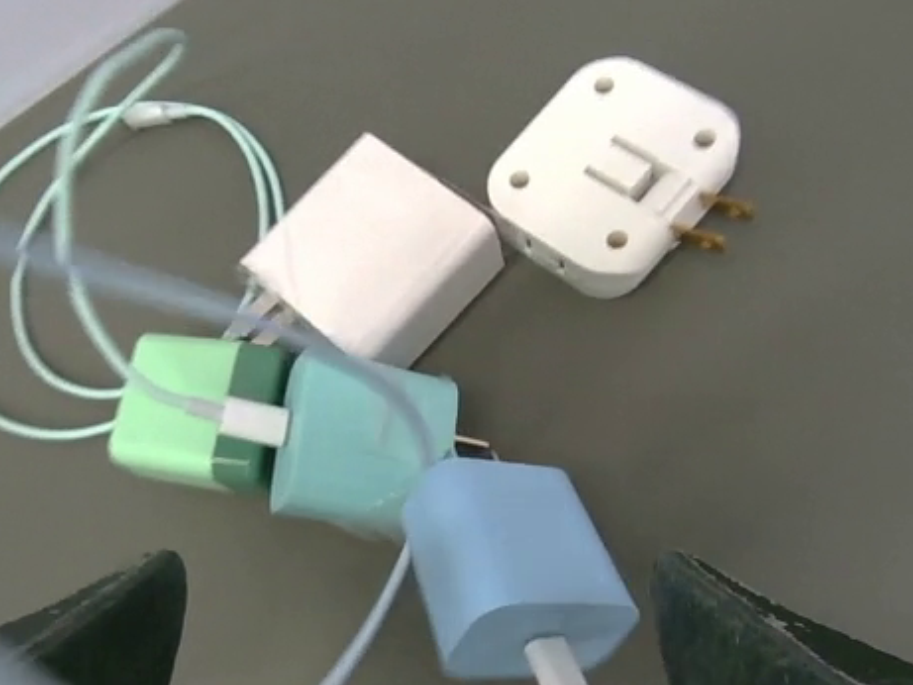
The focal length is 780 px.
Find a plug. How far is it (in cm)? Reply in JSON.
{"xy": [610, 177], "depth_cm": 22.3}
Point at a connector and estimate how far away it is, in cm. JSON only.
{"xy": [383, 256], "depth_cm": 21.7}
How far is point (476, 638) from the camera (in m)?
0.151
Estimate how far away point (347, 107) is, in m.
0.270
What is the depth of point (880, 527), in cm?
19.6
